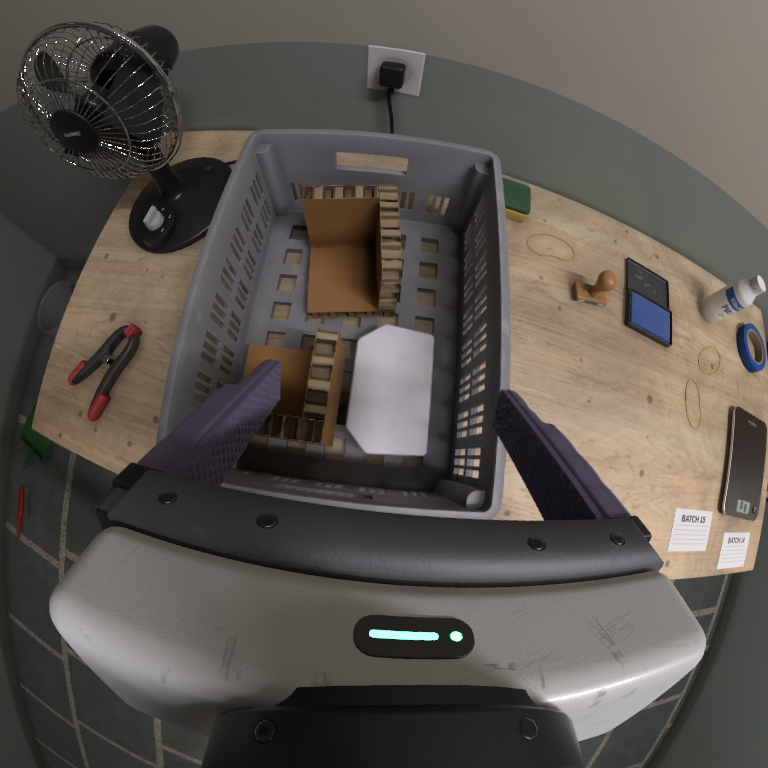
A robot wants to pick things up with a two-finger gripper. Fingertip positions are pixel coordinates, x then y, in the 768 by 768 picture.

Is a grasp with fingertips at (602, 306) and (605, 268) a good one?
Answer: Yes

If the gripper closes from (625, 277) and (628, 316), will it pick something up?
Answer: No

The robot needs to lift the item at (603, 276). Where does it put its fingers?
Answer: [[582, 268], [619, 300]]

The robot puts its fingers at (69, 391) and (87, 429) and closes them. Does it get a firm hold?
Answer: No

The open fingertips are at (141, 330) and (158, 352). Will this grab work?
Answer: No

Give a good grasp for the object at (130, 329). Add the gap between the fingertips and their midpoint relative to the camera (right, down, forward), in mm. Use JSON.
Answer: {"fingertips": [[90, 354], [117, 386]], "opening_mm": 86, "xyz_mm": [-429, -21, 437]}

